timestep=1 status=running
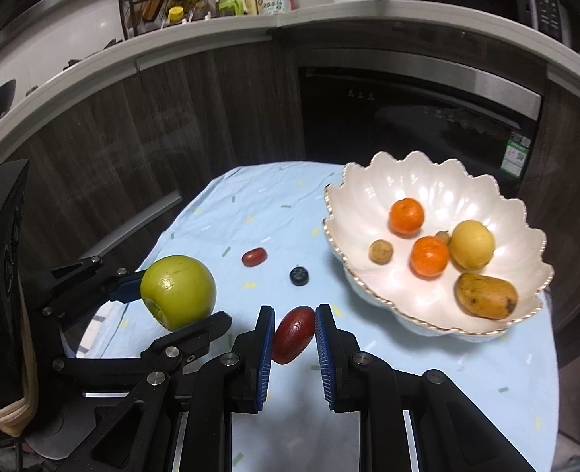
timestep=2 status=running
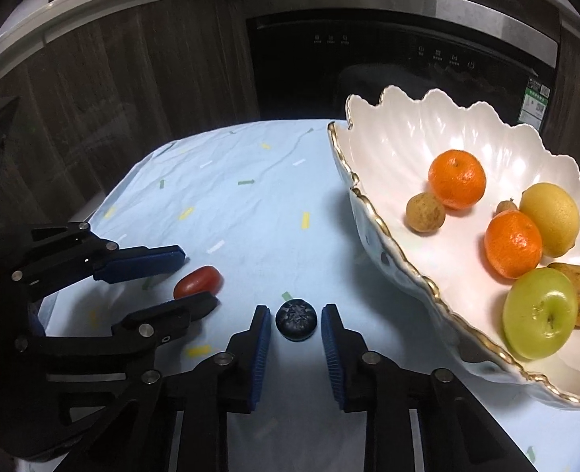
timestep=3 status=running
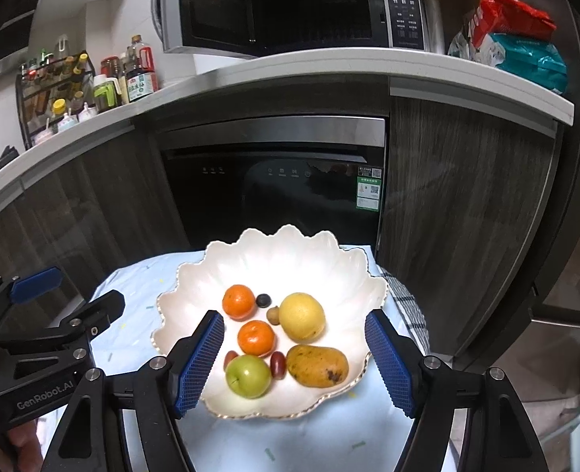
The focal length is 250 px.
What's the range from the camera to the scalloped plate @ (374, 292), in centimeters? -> 27.5 cm
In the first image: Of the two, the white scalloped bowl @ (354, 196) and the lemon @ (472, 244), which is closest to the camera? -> the lemon
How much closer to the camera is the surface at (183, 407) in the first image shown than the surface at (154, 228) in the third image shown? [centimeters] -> 62.2 cm
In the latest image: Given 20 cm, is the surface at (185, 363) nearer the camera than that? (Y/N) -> Y
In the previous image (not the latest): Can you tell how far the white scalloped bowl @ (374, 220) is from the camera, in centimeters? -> 7.4 cm
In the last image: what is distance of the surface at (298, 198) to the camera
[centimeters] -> 50.6 cm
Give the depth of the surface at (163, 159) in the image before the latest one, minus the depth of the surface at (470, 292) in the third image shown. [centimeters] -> -17.3 cm
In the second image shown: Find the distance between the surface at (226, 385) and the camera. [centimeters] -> 6.7 cm
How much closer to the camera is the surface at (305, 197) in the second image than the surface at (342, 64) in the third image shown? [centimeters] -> 10.4 cm
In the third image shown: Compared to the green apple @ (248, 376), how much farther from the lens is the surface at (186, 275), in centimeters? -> 11.8 cm
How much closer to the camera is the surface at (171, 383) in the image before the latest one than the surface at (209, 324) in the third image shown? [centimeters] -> 3.4 cm
